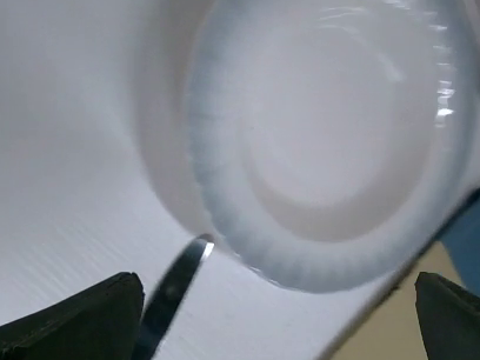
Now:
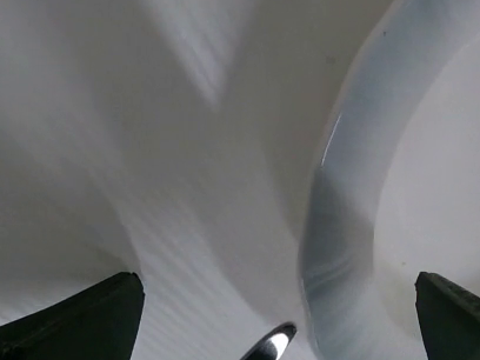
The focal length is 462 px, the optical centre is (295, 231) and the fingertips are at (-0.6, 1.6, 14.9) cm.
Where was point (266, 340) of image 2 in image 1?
[189, 247]
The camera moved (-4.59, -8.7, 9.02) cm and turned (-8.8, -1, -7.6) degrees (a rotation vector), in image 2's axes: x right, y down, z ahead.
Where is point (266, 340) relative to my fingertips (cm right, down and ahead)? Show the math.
Match in image 1: (189, 247)
Lens distortion: small
With the camera's turn undone = (189, 247) rotated by (8.8, 1, 7.6) degrees = (200, 162)
Shift in y = 162 - 340 = -178 px
Pixels from centre = 162 - 231 = -69 px
Depth = (focal length * move down - pixels from centre * move ahead) / shift = (462 * (-8.7) - (-69) * 9.02) / (-178) = (-4019.4 - (-622.38)) / (-178) = -3397.02 / (-178) = 19.1 cm
Right of the camera = (x - centre x) * depth / focal length = (266 - 295) * 19.1 / 462 = -1.2 cm
Down from the camera = (y - centre y) * depth / focal length = (340 - 231) * 19.1 / 462 = 4.5 cm
Offset = (right, down, depth) - fingertips = (-1.2, 4.5, 19.1) - (-0.6, 1.6, 14.9) = (-0.6, 2.9, 4.2) cm
Between the fingers? no
